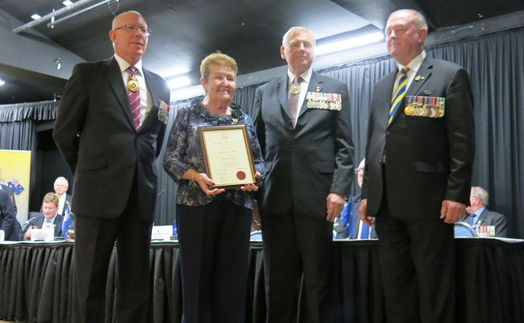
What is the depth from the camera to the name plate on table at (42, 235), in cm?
427.7
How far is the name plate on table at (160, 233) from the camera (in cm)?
410.5
